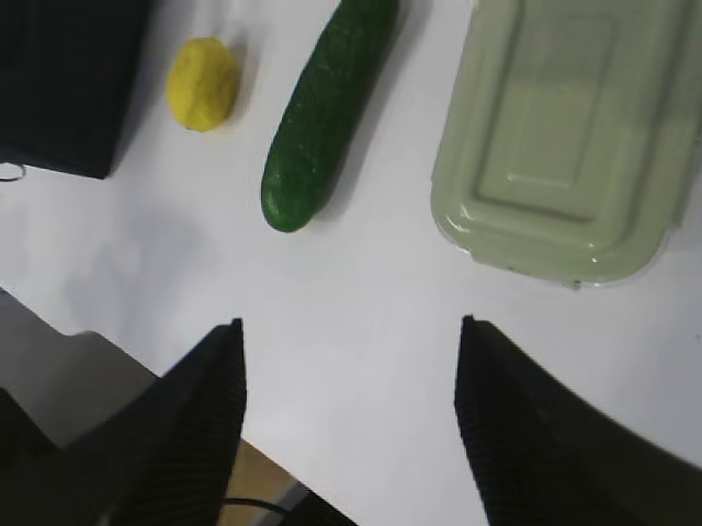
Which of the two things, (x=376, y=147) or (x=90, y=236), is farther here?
(x=90, y=236)

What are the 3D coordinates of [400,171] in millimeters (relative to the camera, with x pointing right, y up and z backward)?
(30, 45, -339)

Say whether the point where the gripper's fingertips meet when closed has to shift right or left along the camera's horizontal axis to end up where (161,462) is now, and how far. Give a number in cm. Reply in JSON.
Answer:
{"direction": "left", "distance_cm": 2.4}

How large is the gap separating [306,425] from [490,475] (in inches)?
11.09

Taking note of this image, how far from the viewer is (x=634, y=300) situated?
261 millimetres

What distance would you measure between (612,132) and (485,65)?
6.5cm

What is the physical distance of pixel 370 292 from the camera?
1.127 feet

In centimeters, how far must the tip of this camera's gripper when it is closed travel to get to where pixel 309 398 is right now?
25.6

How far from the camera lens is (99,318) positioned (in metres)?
0.502

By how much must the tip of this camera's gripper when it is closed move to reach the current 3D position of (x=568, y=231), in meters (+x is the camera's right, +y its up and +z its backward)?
(0.090, 0.030, -0.103)

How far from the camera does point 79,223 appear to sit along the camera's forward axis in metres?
0.532

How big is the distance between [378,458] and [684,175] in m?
0.228

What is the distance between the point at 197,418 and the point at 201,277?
356 mm

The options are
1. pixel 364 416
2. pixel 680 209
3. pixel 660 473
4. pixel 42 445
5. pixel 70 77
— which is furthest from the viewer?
pixel 42 445

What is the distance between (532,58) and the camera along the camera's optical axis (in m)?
0.240

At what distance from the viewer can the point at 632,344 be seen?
0.260 meters

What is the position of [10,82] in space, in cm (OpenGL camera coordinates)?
(-24.9, 11.6, -39.4)

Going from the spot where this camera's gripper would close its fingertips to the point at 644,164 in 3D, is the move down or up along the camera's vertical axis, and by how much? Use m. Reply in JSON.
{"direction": "up", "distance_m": 0.056}

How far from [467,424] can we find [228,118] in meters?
0.364

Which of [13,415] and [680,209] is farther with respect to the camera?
[13,415]

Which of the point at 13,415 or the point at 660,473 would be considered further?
the point at 13,415

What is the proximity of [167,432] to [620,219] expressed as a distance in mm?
195

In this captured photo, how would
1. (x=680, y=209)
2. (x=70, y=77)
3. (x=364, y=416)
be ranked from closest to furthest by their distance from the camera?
(x=680, y=209)
(x=364, y=416)
(x=70, y=77)

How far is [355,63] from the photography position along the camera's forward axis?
32.6 centimetres

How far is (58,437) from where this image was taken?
52.8cm

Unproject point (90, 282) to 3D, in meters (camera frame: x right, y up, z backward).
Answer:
(-0.249, -0.038, -0.514)

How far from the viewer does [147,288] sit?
0.468m
